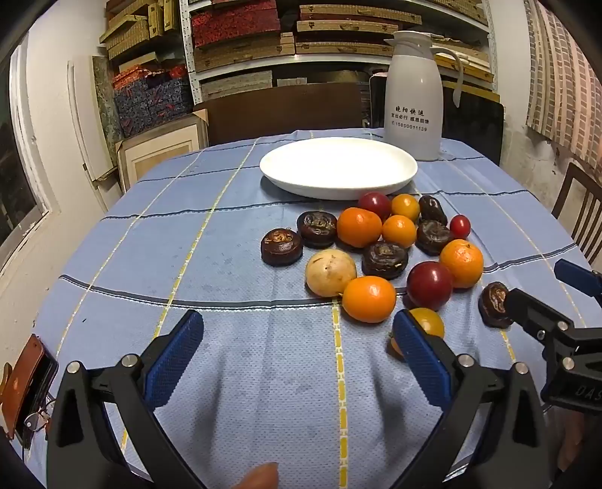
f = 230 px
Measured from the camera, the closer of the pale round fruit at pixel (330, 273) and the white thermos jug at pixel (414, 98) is the pale round fruit.
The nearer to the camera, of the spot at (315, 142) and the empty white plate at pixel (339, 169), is the empty white plate at pixel (339, 169).
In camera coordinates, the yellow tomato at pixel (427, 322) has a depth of 0.127 m.
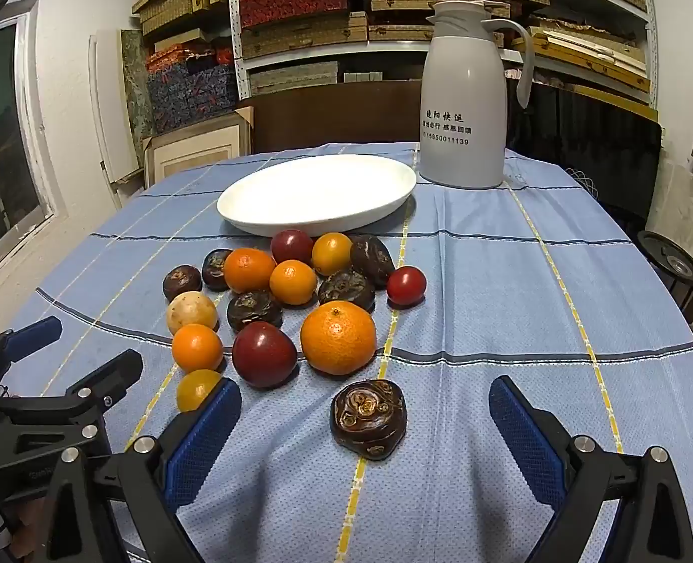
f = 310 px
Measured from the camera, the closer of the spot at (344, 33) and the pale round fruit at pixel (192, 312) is the pale round fruit at pixel (192, 312).
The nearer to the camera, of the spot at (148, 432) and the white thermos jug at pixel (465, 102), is the spot at (148, 432).
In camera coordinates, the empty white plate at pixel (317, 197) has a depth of 0.416 m.
